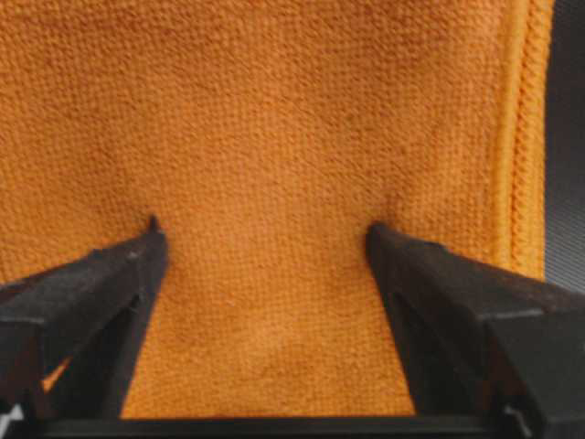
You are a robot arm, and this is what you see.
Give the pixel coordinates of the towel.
275,120
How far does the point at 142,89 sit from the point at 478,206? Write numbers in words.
Nine centimetres
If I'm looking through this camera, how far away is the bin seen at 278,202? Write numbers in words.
Bin not visible
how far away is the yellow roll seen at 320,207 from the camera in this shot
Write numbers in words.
Not in this picture
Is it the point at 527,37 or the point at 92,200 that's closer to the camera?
The point at 527,37
